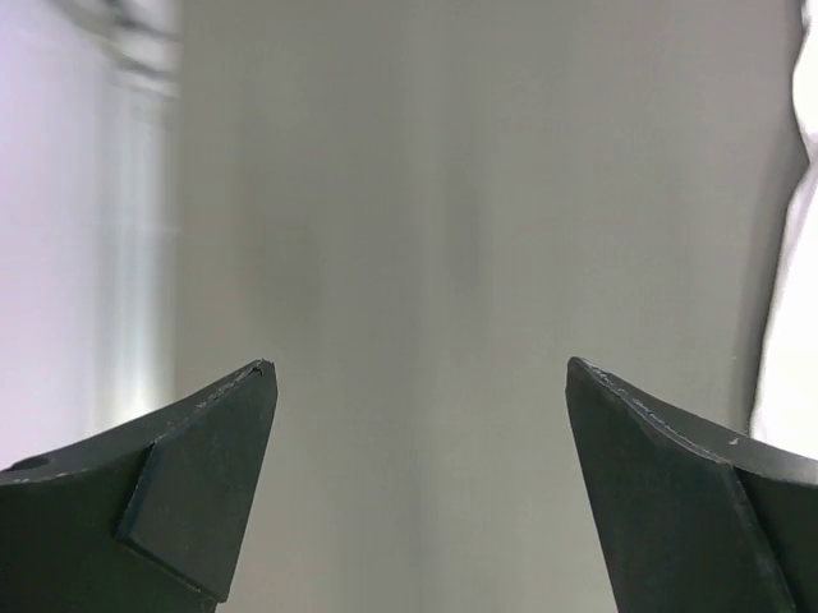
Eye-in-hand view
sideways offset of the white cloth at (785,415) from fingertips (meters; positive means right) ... 0.24
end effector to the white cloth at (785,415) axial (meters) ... 0.07
